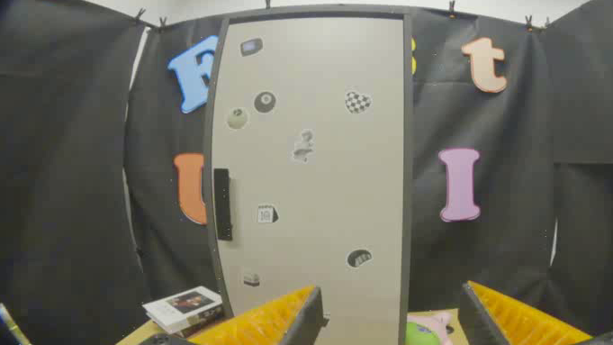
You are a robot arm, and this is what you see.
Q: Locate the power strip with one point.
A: I can't spot any power strip.
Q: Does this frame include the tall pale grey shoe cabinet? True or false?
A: True.
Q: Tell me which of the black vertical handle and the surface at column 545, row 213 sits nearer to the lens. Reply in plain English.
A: Between the black vertical handle and the surface at column 545, row 213, the one closer to the camera is the black vertical handle.
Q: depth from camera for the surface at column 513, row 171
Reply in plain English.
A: The range from the camera to the surface at column 513, row 171 is 0.963 m.
